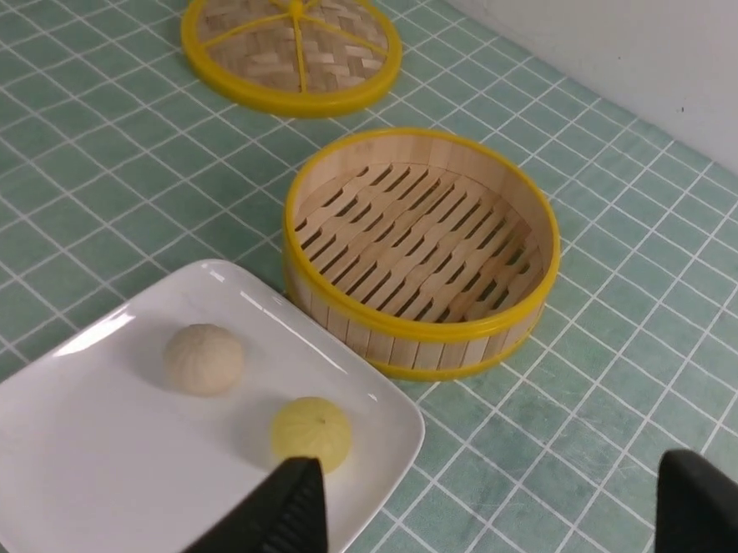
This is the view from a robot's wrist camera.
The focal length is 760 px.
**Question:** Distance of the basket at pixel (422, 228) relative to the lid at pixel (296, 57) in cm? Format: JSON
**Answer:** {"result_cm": 25.1}

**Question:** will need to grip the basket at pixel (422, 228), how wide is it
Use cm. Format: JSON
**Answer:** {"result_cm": 22.8}

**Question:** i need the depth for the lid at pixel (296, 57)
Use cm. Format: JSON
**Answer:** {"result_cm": 76.6}

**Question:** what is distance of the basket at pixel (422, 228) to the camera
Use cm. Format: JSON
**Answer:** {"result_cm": 65.7}

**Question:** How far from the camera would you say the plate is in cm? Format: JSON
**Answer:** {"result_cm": 49.6}

